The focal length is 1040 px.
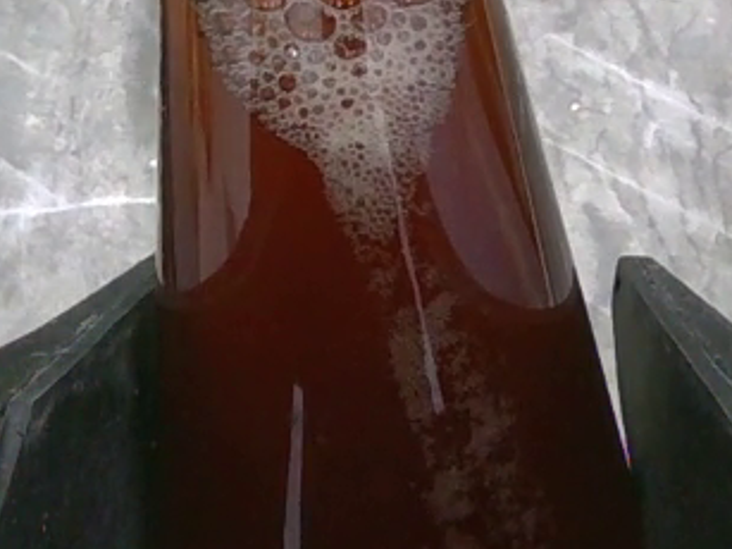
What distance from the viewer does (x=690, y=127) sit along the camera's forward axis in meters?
0.287

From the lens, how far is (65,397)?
0.101 metres

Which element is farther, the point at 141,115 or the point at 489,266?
the point at 141,115

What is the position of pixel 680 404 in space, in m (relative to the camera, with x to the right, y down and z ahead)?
(0.032, 0.013, 0.106)

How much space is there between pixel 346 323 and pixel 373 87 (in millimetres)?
23

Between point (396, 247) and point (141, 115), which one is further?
point (141, 115)

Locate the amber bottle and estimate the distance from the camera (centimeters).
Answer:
[370,375], 10.1 centimeters

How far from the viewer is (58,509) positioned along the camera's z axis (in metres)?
0.101

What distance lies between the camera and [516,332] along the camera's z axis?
0.105 metres

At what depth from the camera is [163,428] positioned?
5.09 inches

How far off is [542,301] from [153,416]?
0.050m

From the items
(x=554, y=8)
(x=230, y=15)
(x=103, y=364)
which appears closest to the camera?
(x=230, y=15)

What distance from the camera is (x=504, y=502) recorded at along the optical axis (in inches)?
4.18

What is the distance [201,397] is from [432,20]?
0.048m

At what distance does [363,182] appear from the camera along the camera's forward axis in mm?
94

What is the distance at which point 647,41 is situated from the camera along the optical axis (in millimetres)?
292

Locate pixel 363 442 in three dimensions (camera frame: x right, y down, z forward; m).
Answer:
(0.000, 0.016, 0.103)

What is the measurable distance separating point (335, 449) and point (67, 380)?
2.6 centimetres
